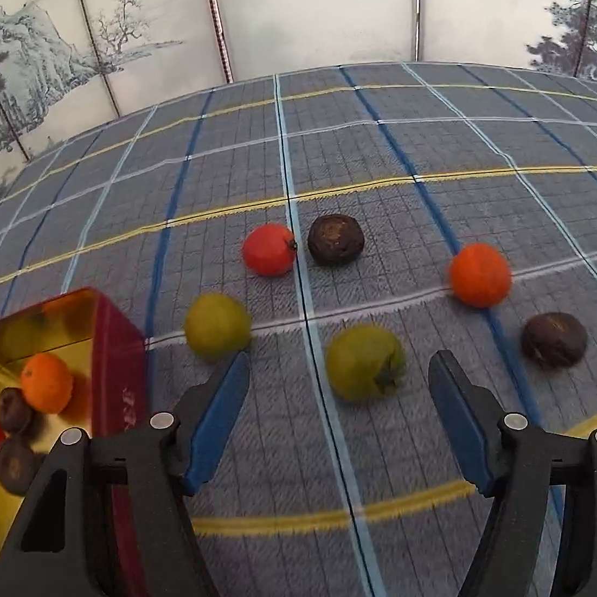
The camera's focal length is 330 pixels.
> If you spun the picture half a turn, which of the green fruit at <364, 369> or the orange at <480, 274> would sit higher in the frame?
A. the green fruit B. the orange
A. the green fruit
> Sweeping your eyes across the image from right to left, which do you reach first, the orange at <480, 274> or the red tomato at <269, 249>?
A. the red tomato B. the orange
B. the orange
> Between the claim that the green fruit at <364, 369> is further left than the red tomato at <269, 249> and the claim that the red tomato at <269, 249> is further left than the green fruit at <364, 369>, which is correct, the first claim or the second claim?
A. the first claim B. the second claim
B. the second claim
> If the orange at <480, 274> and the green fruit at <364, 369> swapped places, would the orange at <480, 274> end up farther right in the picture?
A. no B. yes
A. no
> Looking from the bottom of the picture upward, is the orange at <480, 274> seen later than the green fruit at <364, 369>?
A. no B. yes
B. yes
